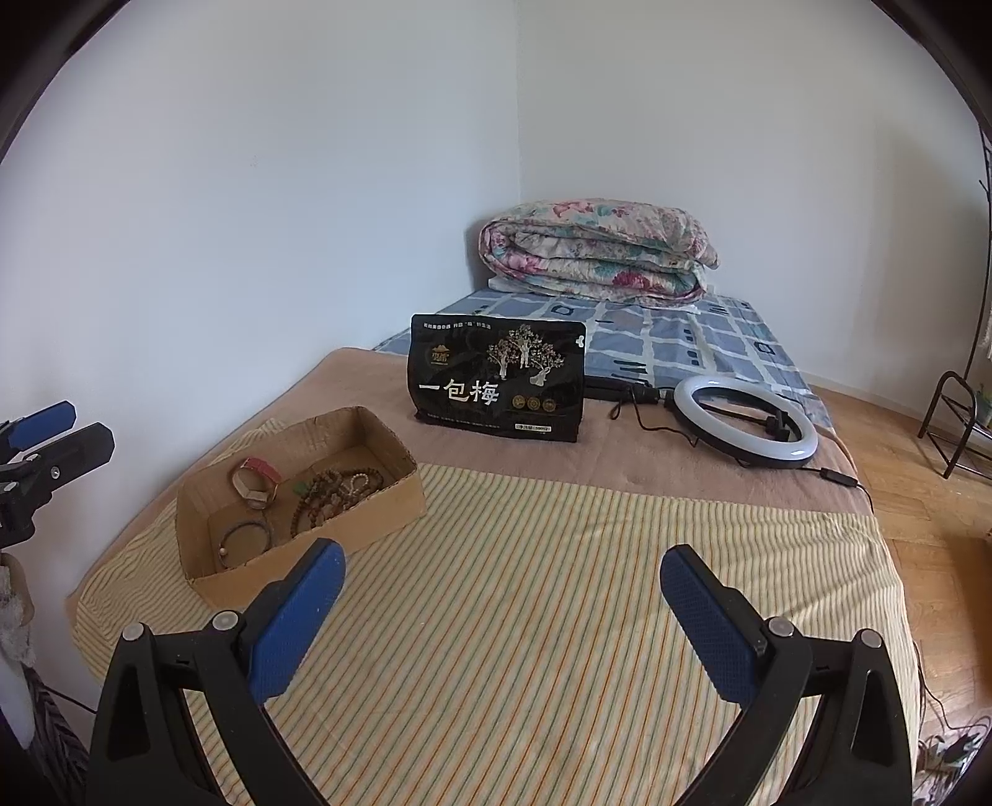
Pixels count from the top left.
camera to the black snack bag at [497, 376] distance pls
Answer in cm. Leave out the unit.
48.6

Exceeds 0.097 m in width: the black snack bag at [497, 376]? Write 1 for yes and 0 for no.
1

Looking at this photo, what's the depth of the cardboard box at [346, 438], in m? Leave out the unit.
0.460

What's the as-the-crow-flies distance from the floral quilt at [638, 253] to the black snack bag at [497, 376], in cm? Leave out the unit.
79.5

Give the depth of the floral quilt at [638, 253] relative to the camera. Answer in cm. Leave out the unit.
98.8

